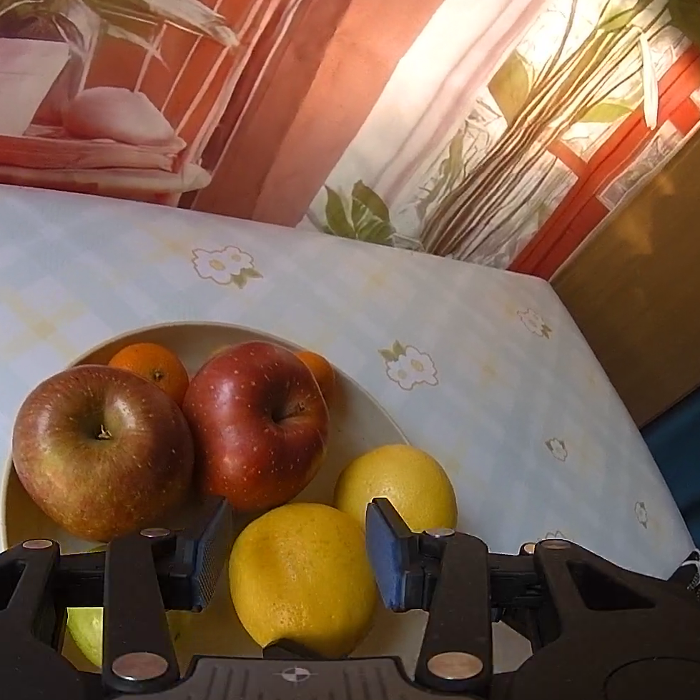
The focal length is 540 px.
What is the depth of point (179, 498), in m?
0.181
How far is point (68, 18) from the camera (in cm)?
28.2
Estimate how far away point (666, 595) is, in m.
0.065
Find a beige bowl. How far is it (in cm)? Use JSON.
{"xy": [361, 426], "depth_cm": 27.3}
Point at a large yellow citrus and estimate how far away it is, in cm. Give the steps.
Location: (405, 474)
Edges: (338, 478), (454, 494)
Span in the image = sqrt((454 - 338)^2 + (494 - 478)^2) = 117 px
Actual span ≈ 5.1 cm
Distance from the camera = focal length * actual span / span in the image = 540 * 5.1 / 117 = 23.5 cm
